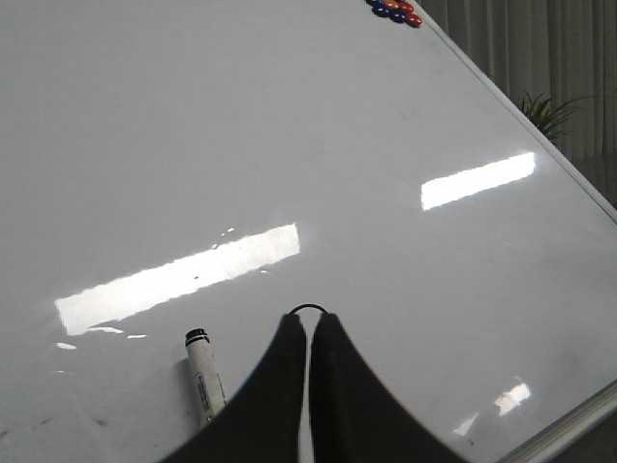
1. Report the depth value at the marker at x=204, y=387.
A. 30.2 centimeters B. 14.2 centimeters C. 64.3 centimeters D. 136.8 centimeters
A
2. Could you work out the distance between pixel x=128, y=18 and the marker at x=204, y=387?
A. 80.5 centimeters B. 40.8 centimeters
B
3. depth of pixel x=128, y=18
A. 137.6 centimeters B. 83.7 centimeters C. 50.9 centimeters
C
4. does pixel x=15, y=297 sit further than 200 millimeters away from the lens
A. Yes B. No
A
